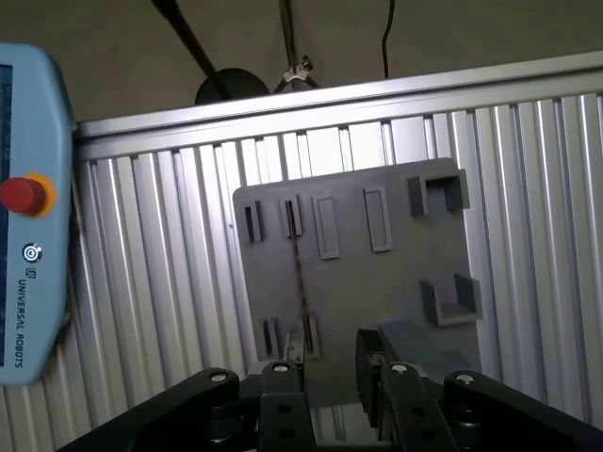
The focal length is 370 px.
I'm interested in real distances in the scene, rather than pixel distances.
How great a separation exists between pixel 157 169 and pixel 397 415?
12.66 inches

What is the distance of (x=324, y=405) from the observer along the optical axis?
13.94 inches

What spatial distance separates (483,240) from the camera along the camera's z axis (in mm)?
348

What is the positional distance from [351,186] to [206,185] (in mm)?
135

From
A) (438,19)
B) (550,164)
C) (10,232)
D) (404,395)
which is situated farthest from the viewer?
(438,19)

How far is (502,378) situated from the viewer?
354 millimetres

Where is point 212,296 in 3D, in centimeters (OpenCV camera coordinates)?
(-8.5, 6.3, 35.4)

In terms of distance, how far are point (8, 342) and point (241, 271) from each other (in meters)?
0.211

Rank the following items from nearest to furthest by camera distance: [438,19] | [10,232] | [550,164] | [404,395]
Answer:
[404,395] < [10,232] < [550,164] < [438,19]

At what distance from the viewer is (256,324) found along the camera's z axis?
34.5 cm

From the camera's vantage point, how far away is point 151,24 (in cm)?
111.1

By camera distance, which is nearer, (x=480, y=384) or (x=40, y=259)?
(x=480, y=384)

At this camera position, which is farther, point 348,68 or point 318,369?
point 348,68

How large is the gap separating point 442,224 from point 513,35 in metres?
1.072

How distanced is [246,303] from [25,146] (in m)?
0.232

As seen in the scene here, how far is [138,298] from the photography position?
355 mm

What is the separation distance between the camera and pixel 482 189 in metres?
0.345

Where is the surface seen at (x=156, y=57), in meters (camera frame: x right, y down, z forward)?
(-0.438, -0.519, 1.114)

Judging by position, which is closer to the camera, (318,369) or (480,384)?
(480,384)

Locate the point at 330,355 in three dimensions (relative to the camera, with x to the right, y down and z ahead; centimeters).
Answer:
(2.6, 11.8, 34.9)

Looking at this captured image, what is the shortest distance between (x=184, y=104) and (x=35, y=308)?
3.033 ft

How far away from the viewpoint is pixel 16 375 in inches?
12.84

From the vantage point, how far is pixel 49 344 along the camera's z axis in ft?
1.072
